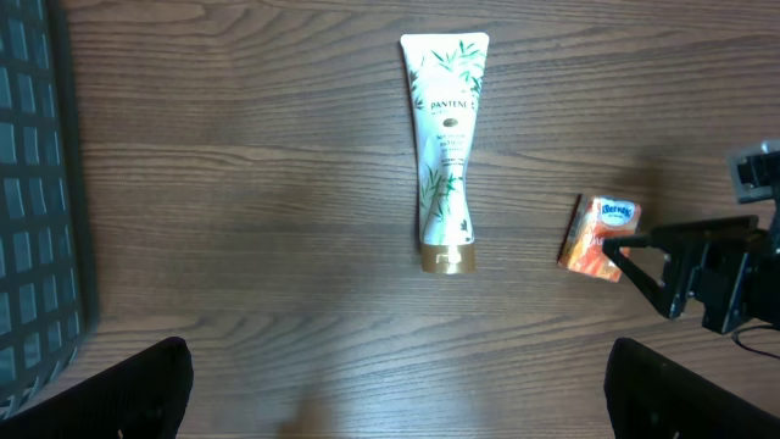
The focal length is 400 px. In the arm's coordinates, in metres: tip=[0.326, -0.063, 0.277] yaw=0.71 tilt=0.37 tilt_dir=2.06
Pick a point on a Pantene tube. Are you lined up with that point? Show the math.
Pantene tube: pixel (445, 56)
Going straight down, the gripper lands at: (363, 228)
Offset right in the image ~ 0.069 m
Offset up in the image ~ 0.154 m
Image right, in the arm's axes = (cos(yaw), sin(yaw)) = (cos(0.71), sin(0.71)) = (0.758, 0.652)
Image up, in the arm's axes = (-sin(yaw), cos(yaw)) = (-0.652, 0.758)
Move = offset right * image right + offset up * image up = 0.069 * (0.758, 0.652) + 0.154 * (-0.652, 0.758) = (-0.048, 0.162) m
New position = tip + move = (0.326, -0.063) + (-0.048, 0.162) = (0.278, 0.099) m
Length of the move = sqrt((-0.048)**2 + 0.162**2) = 0.169 m
Lined up (within 0.02 m)? 0.169 >= 0.02, so no
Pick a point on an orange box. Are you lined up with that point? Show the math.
Orange box: pixel (605, 215)
Going straight down, the gripper lands at: (363, 228)
Offset right in the image ~ 0.224 m
Offset up in the image ~ 0.016 m
Image right, in the arm's axes = (cos(yaw), sin(yaw)) = (cos(0.71), sin(0.71)) = (0.758, 0.652)
Image up, in the arm's axes = (-sin(yaw), cos(yaw)) = (-0.652, 0.758)
Move = offset right * image right + offset up * image up = 0.224 * (0.758, 0.652) + 0.016 * (-0.652, 0.758) = (0.159, 0.158) m
New position = tip + move = (0.326, -0.063) + (0.159, 0.158) = (0.485, 0.095) m
Length of the move = sqrt(0.159**2 + 0.158**2) = 0.224 m
Lined up (within 0.02 m)? 0.224 >= 0.02, so no
